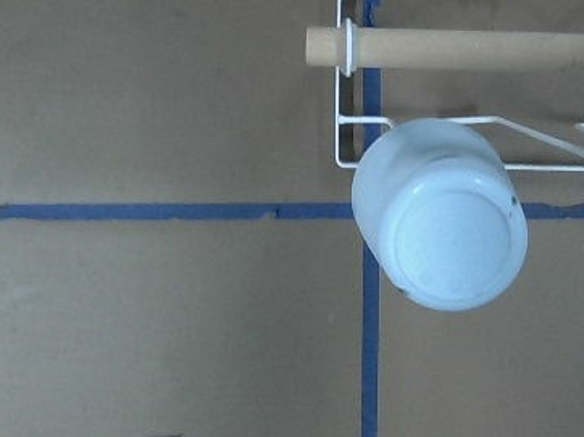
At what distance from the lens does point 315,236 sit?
0.448 m

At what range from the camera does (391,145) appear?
1.079ft

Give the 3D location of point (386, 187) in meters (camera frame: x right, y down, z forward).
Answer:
(0.038, -0.012, 0.302)

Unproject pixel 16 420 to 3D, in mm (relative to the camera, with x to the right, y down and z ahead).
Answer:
(-168, 123, 483)

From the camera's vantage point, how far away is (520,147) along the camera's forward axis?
430 mm

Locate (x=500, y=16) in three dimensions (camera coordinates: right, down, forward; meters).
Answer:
(0.119, -0.115, 0.415)

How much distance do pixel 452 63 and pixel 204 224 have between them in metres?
0.231

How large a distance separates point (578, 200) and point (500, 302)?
3.02 inches

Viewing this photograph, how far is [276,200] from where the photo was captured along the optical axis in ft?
1.461

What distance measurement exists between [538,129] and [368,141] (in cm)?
9.9

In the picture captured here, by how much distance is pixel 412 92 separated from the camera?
16.83 inches

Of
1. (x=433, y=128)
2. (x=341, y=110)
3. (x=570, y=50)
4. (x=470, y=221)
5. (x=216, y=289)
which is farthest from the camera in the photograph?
(x=216, y=289)

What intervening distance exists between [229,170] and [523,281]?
18.8cm

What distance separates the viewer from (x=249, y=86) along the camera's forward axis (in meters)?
0.433

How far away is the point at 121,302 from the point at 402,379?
176mm

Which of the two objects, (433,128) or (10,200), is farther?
(10,200)

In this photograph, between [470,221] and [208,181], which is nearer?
[470,221]

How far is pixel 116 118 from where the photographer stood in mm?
441

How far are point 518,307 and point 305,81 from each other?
187mm

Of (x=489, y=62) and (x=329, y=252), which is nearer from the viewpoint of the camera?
(x=489, y=62)

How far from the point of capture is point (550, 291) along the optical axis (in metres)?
0.446

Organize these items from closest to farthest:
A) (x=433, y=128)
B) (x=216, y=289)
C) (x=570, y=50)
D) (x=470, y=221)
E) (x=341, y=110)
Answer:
(x=570, y=50)
(x=470, y=221)
(x=433, y=128)
(x=341, y=110)
(x=216, y=289)

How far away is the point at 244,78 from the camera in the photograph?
432mm
